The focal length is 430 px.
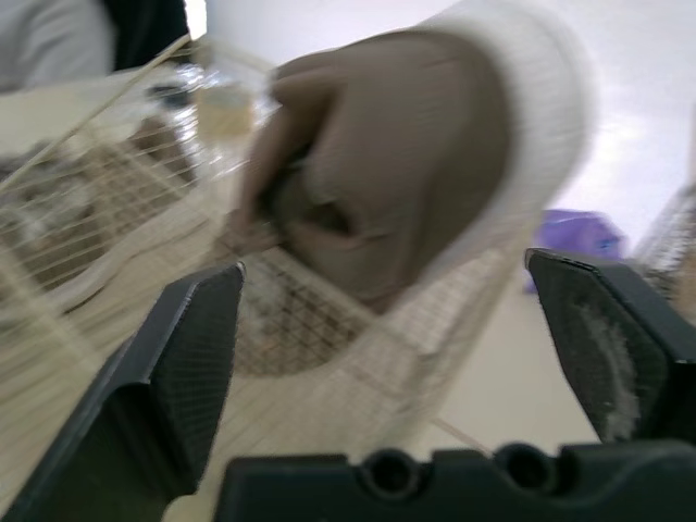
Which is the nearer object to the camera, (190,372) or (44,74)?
(190,372)

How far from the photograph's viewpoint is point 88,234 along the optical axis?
365 mm

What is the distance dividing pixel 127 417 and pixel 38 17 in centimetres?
103.3

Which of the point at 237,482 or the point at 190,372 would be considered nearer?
the point at 237,482

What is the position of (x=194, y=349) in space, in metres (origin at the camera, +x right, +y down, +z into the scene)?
(-0.027, 0.015, 0.073)

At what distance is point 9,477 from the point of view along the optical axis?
262mm

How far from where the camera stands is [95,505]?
0.05m

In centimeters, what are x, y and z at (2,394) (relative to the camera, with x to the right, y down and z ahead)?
(-24.7, 9.4, 29.7)

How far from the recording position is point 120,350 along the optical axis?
0.07m

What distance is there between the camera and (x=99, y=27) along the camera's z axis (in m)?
0.82

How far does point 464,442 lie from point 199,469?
0.31 metres

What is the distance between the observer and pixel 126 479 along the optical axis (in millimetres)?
60

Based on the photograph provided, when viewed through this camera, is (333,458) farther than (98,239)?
No

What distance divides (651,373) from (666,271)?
478mm

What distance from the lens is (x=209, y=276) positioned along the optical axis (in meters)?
0.09

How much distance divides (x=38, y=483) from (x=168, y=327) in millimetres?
25

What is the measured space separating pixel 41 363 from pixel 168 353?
1.099 ft

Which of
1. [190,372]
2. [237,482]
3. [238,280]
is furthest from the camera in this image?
[238,280]

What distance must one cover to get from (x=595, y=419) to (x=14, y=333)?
40.1 centimetres

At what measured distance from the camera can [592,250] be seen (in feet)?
1.55

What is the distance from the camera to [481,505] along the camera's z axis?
48 mm

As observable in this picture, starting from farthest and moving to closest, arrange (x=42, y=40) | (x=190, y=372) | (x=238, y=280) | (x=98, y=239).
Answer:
(x=42, y=40) → (x=98, y=239) → (x=238, y=280) → (x=190, y=372)

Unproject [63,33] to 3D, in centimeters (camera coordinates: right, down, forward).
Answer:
(-54.3, -43.3, 79.5)
